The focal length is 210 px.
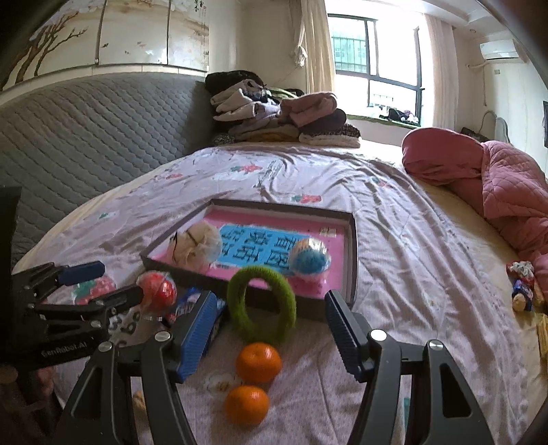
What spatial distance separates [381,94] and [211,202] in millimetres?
3528

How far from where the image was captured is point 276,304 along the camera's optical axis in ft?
0.725

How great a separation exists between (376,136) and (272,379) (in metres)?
2.983

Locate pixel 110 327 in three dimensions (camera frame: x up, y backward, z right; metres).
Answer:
(-0.114, -0.195, -0.209)

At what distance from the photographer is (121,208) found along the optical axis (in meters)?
0.477

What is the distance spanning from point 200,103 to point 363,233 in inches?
54.26

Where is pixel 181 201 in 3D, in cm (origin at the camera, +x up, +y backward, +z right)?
(9.9, -50.4, -23.6)

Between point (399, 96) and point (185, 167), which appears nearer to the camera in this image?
point (185, 167)

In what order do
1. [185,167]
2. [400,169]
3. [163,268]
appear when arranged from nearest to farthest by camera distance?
1. [163,268]
2. [400,169]
3. [185,167]

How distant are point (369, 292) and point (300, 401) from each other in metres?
0.161

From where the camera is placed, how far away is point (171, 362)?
64 mm

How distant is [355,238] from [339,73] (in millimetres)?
3512

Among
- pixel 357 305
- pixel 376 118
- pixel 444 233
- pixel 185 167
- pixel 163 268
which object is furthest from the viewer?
pixel 376 118

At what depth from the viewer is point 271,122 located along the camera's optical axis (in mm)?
1232

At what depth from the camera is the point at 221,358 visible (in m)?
0.180

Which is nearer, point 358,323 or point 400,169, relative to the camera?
point 358,323

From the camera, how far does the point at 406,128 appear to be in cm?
210.0

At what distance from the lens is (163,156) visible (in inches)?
36.96

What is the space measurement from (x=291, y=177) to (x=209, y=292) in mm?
548

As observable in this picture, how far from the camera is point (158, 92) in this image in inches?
31.95

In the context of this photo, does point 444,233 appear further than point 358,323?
Yes

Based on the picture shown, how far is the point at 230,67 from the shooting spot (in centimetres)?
174.1

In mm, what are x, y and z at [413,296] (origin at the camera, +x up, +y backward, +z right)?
(-74, -224, 187)
